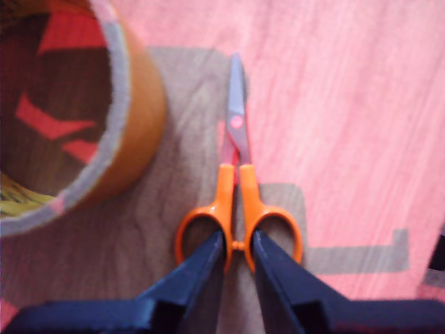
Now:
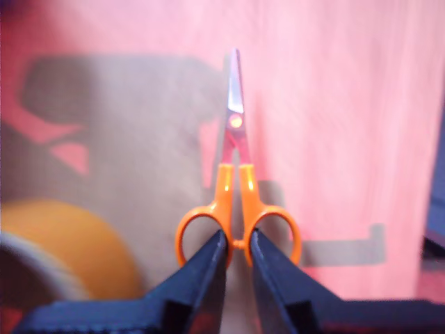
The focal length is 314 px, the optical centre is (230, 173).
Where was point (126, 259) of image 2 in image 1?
[158, 81]
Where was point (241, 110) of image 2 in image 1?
moved
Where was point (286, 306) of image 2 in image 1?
on the gripper
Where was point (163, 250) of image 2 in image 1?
[198, 87]
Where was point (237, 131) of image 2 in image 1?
moved
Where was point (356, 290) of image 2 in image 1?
[396, 174]
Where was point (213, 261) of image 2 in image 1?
on the gripper
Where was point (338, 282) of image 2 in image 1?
[378, 162]
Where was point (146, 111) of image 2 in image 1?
out of view
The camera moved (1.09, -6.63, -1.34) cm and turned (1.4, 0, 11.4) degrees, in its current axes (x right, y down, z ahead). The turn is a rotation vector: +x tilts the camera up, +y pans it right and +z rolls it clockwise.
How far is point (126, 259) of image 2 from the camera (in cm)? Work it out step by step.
Same point in image 1: (158, 81)
Lens distortion: small
Corrected for the turn = (158, 81) rotated by (-1.4, 0, -11.4) degrees = (143, 105)
Disparity in y = 105 - 259 = -154 px
Pixels from centre = 105 - 173 = -68 px
Depth = (focal length * move down - pixels from centre * move ahead) / disparity = (314 * (-6.63) - (-68) * (-1.34)) / (-154) = (-2081.82 - 91.12) / (-154) = -2172.94 / (-154) = 14.1 cm
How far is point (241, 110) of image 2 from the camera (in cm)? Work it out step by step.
Same point in image 1: it moved, so can't triangulate
Depth ~ 13.5 cm
